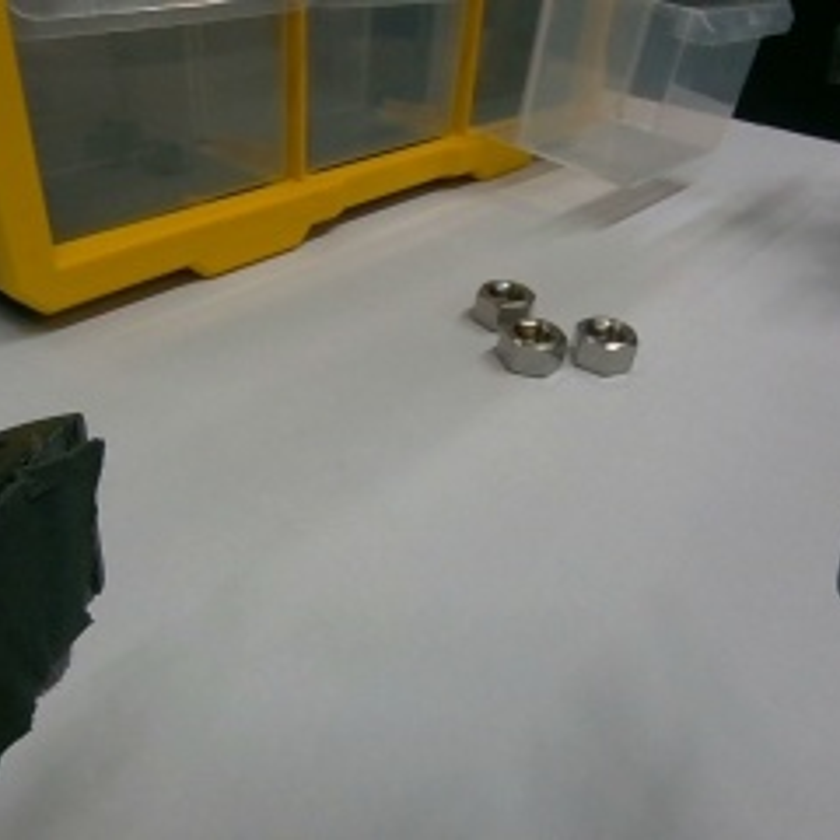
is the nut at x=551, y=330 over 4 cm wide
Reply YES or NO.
NO
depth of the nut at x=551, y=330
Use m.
0.268 m from the camera.
